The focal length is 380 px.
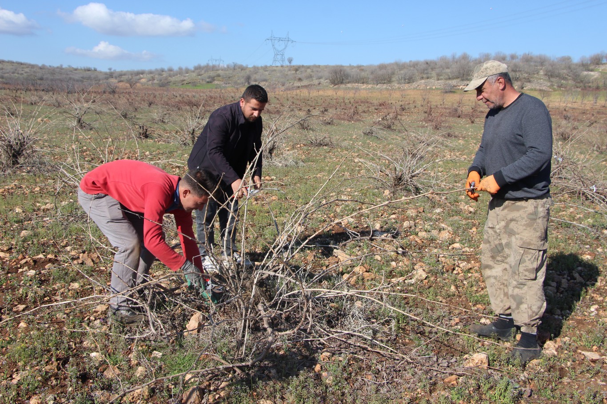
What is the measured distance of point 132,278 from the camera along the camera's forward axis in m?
2.61

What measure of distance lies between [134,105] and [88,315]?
15.8 meters

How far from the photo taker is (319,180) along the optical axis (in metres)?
6.84

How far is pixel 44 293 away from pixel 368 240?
2.99 m

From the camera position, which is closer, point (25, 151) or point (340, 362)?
point (340, 362)

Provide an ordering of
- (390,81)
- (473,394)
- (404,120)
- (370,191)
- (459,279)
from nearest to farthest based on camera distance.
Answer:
(473,394) < (459,279) < (370,191) < (404,120) < (390,81)

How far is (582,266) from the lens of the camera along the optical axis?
3.87m

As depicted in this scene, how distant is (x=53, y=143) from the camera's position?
884 centimetres

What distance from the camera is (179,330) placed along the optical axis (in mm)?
2605

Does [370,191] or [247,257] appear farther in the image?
[370,191]

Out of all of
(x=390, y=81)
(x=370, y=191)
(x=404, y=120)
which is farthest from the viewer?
(x=390, y=81)

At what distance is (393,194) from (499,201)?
135 inches

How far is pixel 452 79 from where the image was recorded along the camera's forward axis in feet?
116

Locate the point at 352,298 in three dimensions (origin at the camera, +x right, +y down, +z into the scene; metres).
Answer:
(0.40, 0.79, 3.12)

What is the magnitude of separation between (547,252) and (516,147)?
93.4 inches

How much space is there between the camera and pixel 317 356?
252cm

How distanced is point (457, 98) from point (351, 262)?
23971 millimetres

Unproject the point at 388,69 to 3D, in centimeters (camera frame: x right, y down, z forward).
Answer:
(996, -1560, 4481)

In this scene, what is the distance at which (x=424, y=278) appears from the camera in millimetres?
3562

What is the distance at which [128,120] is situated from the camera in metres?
11.6

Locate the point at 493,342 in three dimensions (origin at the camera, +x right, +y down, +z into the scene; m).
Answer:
(1.35, 0.99, 2.70)

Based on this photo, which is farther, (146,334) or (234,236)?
(234,236)

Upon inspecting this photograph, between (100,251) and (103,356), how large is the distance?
172cm
